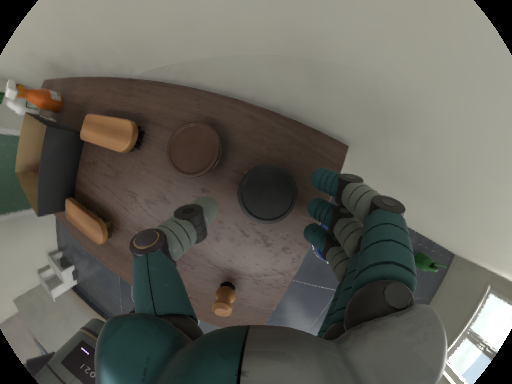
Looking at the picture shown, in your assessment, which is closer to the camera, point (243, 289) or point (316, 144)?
point (316, 144)

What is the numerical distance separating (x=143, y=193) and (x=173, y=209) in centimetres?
6.6

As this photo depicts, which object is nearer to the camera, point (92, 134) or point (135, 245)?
point (135, 245)

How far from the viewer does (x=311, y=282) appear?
1137 millimetres

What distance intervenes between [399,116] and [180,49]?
0.238 metres

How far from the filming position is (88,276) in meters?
1.186

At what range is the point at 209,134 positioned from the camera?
223mm

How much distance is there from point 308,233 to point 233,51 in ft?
0.712

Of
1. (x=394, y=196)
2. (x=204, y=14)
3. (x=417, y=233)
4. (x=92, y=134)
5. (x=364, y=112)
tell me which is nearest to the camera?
(x=204, y=14)

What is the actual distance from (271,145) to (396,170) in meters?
0.228

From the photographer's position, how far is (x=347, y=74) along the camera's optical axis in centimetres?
10.5

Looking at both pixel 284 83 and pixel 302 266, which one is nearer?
pixel 284 83

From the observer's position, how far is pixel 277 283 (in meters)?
0.272

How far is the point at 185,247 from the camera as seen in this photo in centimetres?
14.3

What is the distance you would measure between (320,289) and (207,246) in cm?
124.2

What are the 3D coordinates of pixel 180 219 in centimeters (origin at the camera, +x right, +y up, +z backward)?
(-7.0, -2.6, -15.2)

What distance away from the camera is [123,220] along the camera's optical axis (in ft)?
0.870

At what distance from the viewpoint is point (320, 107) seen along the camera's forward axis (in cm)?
18.2

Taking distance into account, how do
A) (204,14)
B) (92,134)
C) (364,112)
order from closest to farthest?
(204,14)
(364,112)
(92,134)

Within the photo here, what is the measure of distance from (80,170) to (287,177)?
1.480 feet

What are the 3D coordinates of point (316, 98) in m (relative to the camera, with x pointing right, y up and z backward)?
(0.067, 0.103, -0.166)

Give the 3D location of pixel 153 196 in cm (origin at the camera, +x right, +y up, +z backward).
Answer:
(-17.3, -0.8, -26.0)

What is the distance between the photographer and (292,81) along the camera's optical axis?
0.498ft
